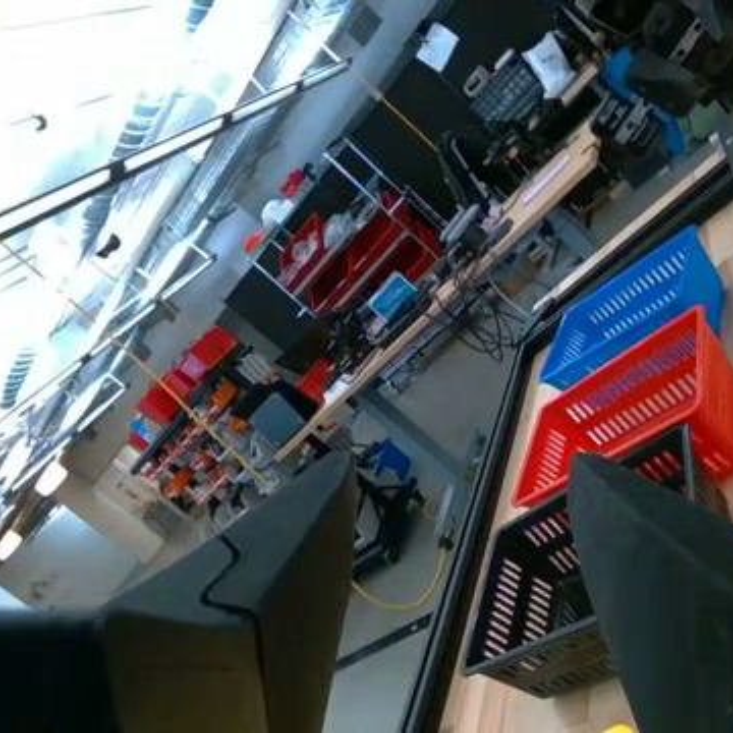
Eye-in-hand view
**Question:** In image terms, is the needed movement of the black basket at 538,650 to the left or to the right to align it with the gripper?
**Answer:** Left.

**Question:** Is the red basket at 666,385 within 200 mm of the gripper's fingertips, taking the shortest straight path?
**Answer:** No.

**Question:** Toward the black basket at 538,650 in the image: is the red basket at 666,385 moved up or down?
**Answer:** Down.

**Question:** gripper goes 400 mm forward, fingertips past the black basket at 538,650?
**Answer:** Yes.

